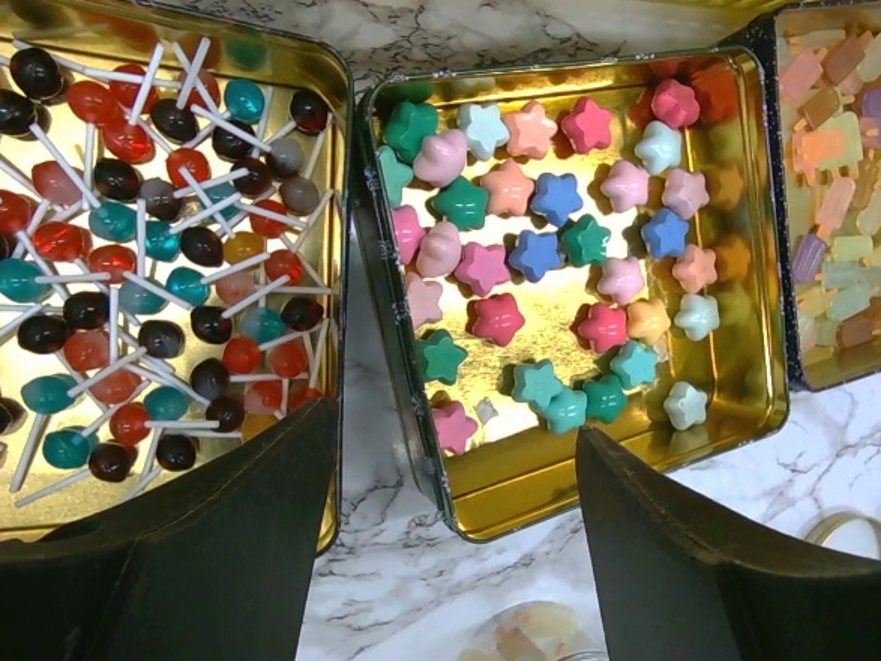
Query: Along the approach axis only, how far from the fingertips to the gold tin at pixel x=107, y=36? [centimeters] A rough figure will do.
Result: 12
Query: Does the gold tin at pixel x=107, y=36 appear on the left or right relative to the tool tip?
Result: left
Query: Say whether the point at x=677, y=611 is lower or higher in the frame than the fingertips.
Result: lower
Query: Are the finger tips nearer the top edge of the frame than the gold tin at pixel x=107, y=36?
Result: no
